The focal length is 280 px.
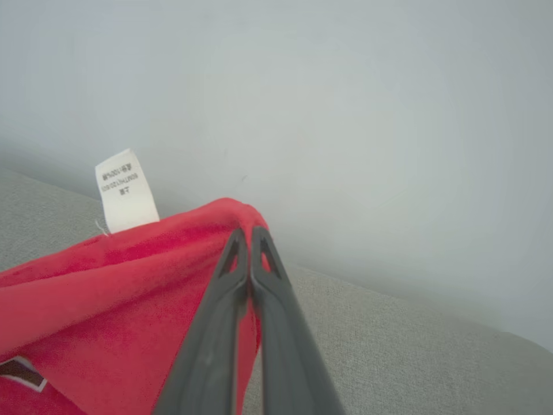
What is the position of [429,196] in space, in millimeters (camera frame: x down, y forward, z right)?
(-15, 395, 210)

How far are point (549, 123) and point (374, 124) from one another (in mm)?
187

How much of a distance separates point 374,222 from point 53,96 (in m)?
0.545

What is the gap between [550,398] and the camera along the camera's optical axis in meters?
0.260

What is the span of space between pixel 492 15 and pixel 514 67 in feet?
0.192

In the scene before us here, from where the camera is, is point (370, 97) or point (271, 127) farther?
point (271, 127)

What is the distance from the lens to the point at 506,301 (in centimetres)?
46.8

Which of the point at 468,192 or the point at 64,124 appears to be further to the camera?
the point at 64,124

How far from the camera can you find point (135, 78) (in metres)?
0.387

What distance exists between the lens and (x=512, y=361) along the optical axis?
0.286 m

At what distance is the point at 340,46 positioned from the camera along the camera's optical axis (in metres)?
0.321

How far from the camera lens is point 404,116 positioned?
1.138 ft

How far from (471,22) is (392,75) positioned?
8.2cm

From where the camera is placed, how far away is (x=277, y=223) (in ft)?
1.573

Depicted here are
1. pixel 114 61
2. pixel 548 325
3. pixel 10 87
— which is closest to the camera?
pixel 114 61

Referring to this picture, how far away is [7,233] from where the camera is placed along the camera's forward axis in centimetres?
26.1

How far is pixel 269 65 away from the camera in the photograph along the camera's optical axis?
1.136 feet

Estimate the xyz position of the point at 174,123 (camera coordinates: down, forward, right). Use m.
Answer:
(-0.125, 0.413, -0.152)

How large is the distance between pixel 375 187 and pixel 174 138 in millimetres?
308

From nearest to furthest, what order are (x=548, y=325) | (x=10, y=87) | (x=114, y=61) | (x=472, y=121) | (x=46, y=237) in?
(x=46, y=237) → (x=472, y=121) → (x=114, y=61) → (x=10, y=87) → (x=548, y=325)

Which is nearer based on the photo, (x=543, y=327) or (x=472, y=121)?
(x=472, y=121)

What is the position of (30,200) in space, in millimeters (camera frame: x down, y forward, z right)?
(-9, 308, -291)

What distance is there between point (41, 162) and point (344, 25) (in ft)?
1.902
